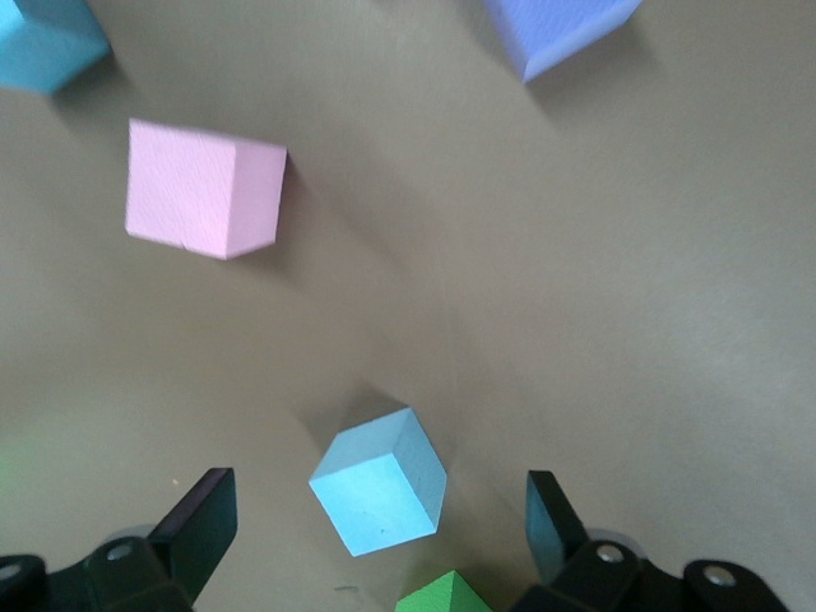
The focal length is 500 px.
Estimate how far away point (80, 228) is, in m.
0.350
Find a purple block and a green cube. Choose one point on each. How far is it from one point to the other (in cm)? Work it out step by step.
Purple block: pixel (202, 188), depth ≈ 26.0 cm
Green cube: pixel (449, 593), depth ≈ 35.4 cm
Difference in the image plane ≈ 30.2 cm
Depth difference = 35.4 − 26.0 = 9.4 cm
Straight-line distance = √(difference in the image plane² + depth difference²) = √(30.2² + 9.4²) = 31.6 cm
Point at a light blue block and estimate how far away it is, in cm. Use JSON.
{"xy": [542, 32], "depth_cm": 21.6}
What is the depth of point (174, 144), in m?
0.256
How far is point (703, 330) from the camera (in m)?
0.295
